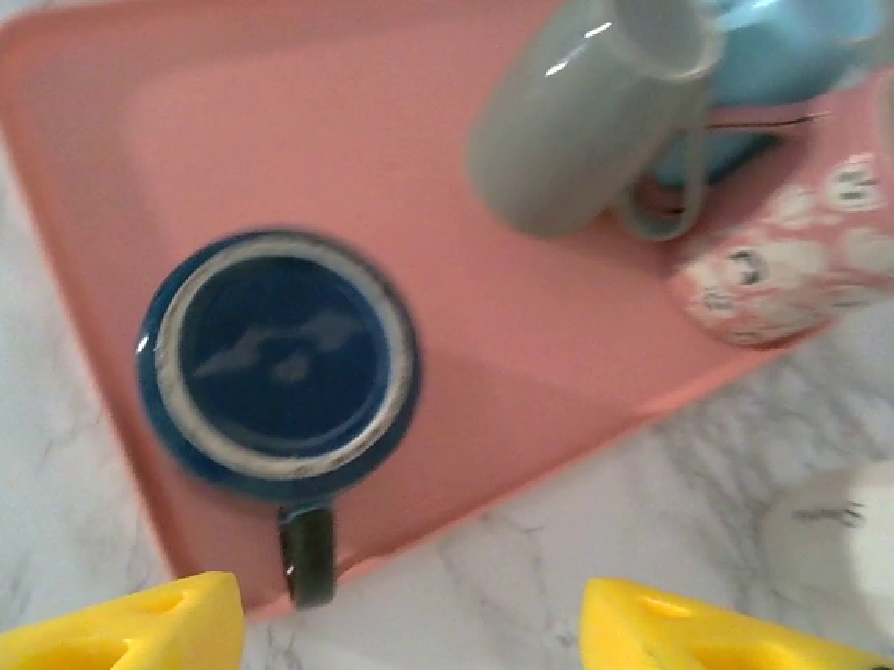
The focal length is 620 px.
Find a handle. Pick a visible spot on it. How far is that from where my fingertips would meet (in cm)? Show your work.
Where the fingertips would meet: at (412, 606), depth ≈ 9.3 cm
Handle: at (306, 528), depth ≈ 18.3 cm
Forward = object depth - fingertip depth = 18.3 - 9.3 = 9.0 cm
Right of the fingertips ≈ -3.1 cm
Down from the fingertips ≈ 1.1 cm
Distance = sqrt(forward^2 + right^2 + down^2) = sqrt(9.0^2 + (-3.1)^2 + 1.1^2) = 9.6 cm
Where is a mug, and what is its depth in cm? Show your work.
Location: (281, 371)
Edge pixels: (200, 476), (406, 308)
Apparent span = sqrt((406 - 200)^2 + (476 - 308)^2) = 266 px
True span ≈ 7.6 cm
Depth = focal length * true span / apparent span = 620 * 7.6 / 266 = 17.7 cm
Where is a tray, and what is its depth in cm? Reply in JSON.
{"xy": [169, 121], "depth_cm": 27.2}
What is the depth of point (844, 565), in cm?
24.8
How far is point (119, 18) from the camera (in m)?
0.272
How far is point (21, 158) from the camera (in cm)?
24.9
